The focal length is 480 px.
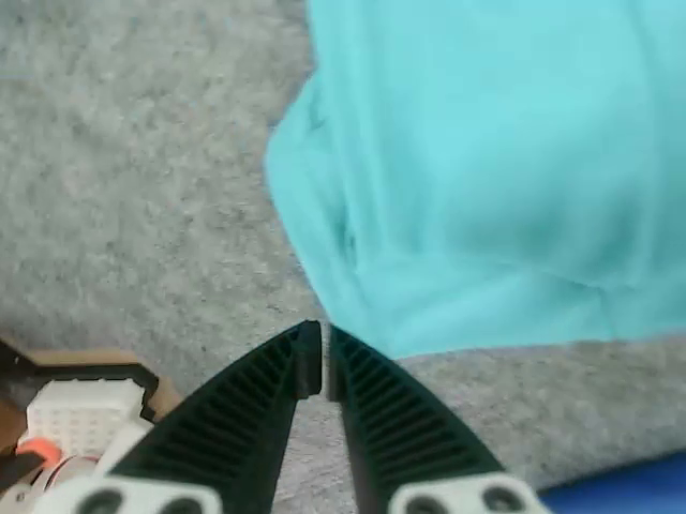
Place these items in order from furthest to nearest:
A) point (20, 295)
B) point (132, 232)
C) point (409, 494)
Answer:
point (20, 295) → point (132, 232) → point (409, 494)

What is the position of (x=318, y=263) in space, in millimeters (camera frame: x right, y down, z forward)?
(-13, 2, 186)

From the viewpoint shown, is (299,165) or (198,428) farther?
(299,165)

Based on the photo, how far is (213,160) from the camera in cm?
16.9

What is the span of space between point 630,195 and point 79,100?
7.27 inches

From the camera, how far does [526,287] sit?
0.590 ft

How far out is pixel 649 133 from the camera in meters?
0.145

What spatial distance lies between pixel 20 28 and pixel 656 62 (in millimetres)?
193

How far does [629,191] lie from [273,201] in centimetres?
11.9

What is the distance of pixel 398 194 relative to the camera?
0.165 m

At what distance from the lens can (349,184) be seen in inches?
6.45

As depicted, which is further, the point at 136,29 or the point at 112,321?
the point at 112,321

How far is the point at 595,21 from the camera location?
13.2cm

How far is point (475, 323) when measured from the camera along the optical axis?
0.633ft

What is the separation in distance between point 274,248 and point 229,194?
2.7 centimetres

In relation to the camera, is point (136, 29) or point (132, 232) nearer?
point (136, 29)

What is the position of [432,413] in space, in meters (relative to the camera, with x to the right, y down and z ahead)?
(0.016, 0.031, 0.097)

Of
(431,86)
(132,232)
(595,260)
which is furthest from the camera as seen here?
(132,232)

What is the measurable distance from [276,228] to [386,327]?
0.200ft

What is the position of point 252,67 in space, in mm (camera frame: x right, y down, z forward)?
(-31, -59, 151)

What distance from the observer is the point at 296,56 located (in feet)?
0.482

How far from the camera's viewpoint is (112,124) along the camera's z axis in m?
0.167

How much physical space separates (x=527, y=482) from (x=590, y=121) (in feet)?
0.601
